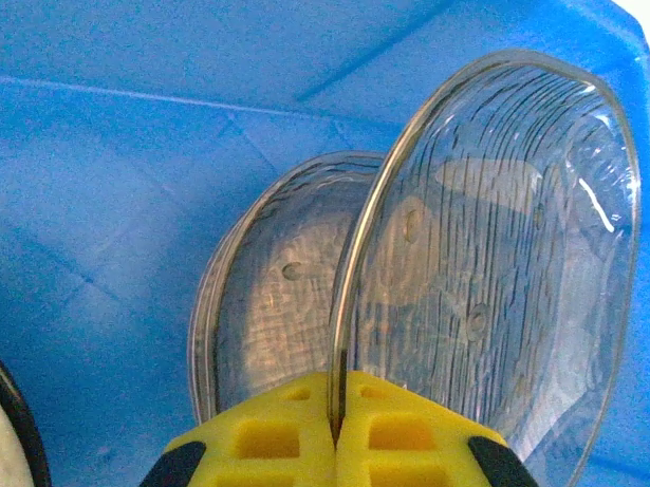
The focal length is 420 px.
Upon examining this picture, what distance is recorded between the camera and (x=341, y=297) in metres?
0.076

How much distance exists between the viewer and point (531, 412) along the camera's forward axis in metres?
0.161

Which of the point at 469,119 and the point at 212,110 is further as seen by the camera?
the point at 212,110

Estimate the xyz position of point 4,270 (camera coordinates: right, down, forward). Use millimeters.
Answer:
(-82, 7, 107)

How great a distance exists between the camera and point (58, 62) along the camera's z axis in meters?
0.103

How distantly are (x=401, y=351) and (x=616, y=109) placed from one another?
0.111 metres

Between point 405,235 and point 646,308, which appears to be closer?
point 405,235

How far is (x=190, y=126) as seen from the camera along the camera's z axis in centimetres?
13.7

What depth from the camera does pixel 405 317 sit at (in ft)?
0.414

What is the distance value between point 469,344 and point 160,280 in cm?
10.5

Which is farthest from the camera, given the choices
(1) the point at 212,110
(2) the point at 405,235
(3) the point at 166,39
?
(1) the point at 212,110

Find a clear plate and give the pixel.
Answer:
[499,251]

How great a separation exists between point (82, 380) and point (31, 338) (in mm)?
18

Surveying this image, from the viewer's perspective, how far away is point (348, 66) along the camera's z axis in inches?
4.90

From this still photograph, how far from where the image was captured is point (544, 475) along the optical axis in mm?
164

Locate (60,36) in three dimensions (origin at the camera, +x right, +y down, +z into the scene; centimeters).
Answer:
(-5.9, -4.6, 9.2)

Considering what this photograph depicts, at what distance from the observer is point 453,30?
0.112 m

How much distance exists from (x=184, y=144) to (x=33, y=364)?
76 mm
